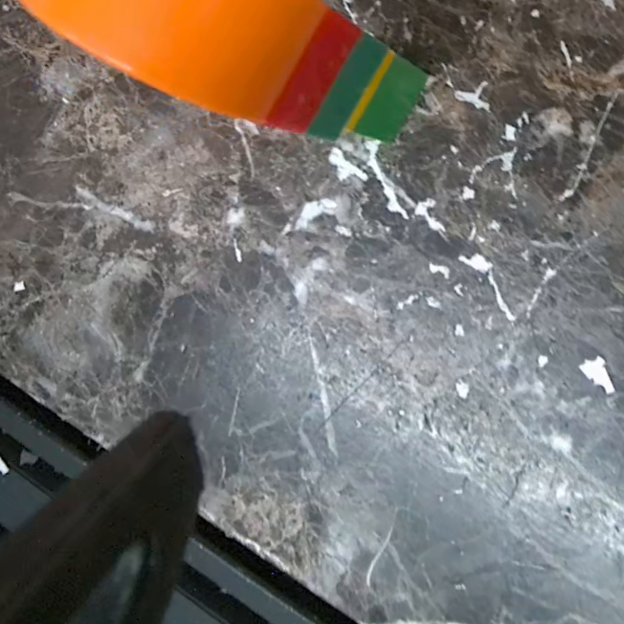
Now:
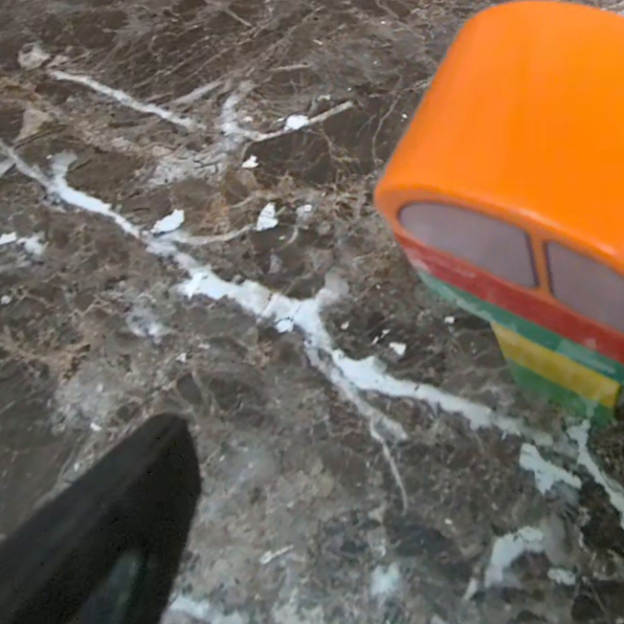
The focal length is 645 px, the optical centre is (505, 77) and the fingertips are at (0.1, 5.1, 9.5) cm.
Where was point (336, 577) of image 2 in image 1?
[206, 210]
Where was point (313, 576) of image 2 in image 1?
[193, 208]
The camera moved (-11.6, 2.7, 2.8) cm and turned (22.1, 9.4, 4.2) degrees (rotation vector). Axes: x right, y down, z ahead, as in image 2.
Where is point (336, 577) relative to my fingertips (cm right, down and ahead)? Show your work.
Same point in image 1: (206, 210)
Lens distortion: small
Without the rotation = (206, 210) rotated by (-22.1, -9.4, -4.2) degrees = (11, 579)
Parallax in x = 11 − 336 = -325 px
Pixels from centre = 11 − 505 = -494 px
Depth = (focal length × move right − pixels from centre × move ahead) / parallax = (645 × (-11.6) − (-494) × 2.8) / (-325) = (-7482 − (-1383.2)) / (-325) = -6098.8 / (-325) = 18.8 cm
Right of the camera ≈ -4.9 cm
Down from the camera ≈ 13.6 cm
Offset = (right, down, depth) − fingertips = (-4.9, 13.6, 18.8) − (0.1, 5.1, 9.5) = (-5.0, 8.5, 9.3) cm
Is that point where the fingertips would close? no
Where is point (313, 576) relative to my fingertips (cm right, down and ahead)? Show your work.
Same point in image 1: (193, 208)
Lens distortion: small
Without the rotation = (193, 208) rotated by (-22.1, -9.4, -4.2) degrees = (-8, 579)
Parallax in x = -8 − 313 = -321 px
Pixels from centre = -8 − 505 = -513 px
Depth = (focal length × move right − pixels from centre × move ahead) / parallax = (645 × (-11.6) − (-513) × 2.8) / (-321) = (-7482 − (-1436.4)) / (-321) = -6045.6 / (-321) = 18.8 cm
Right of the camera ≈ -5.6 cm
Down from the camera ≈ 13.6 cm
Offset = (right, down, depth) − fingertips = (-5.6, 13.6, 18.8) − (0.1, 5.1, 9.5) = (-5.7, 8.5, 9.3) cm
Is that point where the fingertips would close? no
